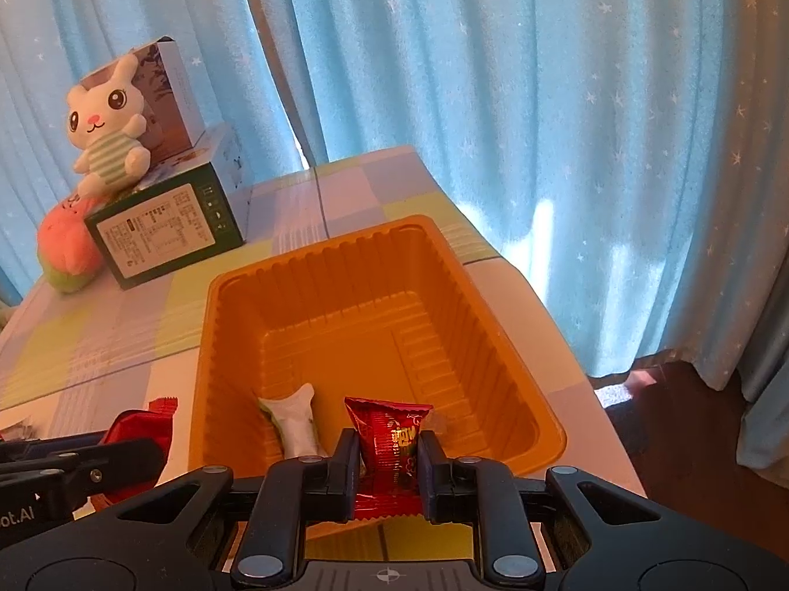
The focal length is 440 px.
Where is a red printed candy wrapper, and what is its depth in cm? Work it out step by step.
Pixel: (389, 441)
Endpoints: (376, 517), (388, 401)
Size in pixels = √((388 - 376)² + (517 - 401)²) = 117 px
Real size ≈ 3.9 cm
Depth = focal length × real size / size in pixels = 440 × 3.9 / 117 = 14.7 cm
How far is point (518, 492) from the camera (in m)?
0.080
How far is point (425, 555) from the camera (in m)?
0.242
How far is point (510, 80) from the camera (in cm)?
63.3
